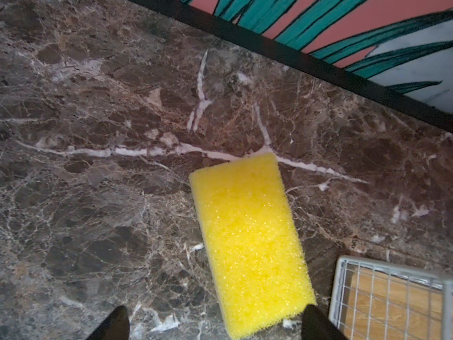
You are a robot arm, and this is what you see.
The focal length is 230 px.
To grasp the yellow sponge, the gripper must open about 7 centimeters.
